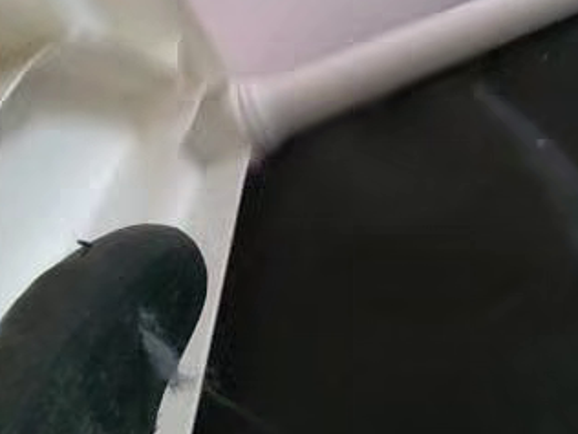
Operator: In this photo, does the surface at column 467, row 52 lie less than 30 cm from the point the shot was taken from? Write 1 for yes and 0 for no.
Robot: 0
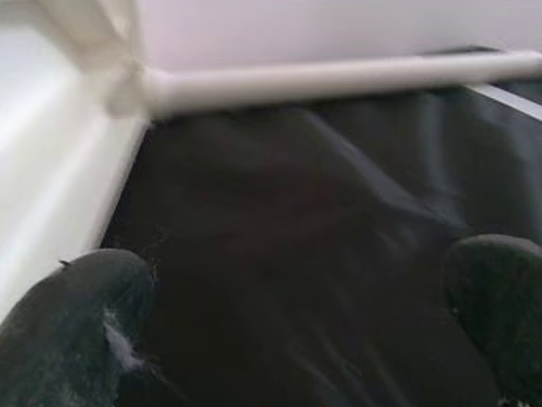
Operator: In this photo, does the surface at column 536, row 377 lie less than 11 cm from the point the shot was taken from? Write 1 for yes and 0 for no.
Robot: 1
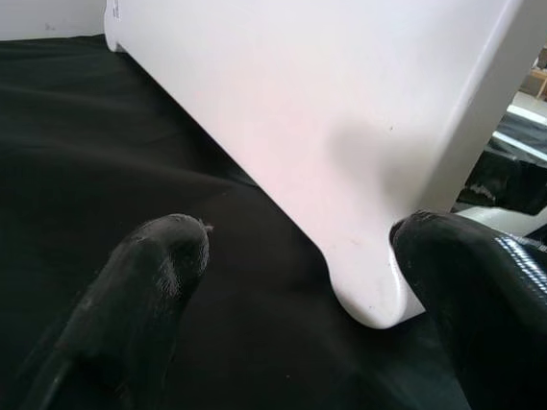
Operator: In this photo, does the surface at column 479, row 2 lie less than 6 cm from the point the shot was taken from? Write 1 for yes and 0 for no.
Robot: 0
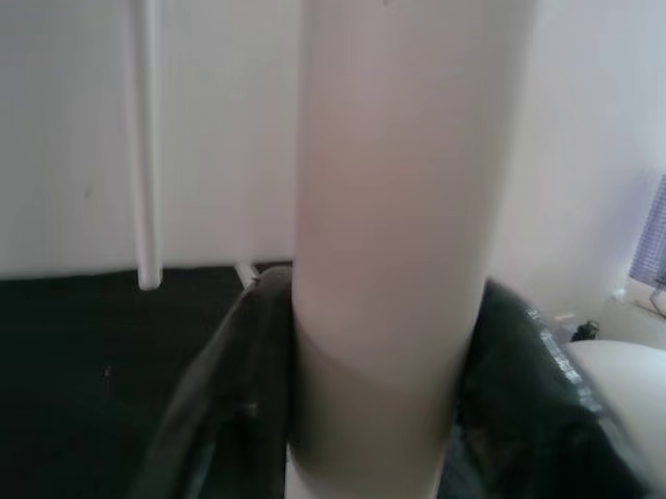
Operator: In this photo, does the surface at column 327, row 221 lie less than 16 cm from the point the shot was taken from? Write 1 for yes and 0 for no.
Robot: 1
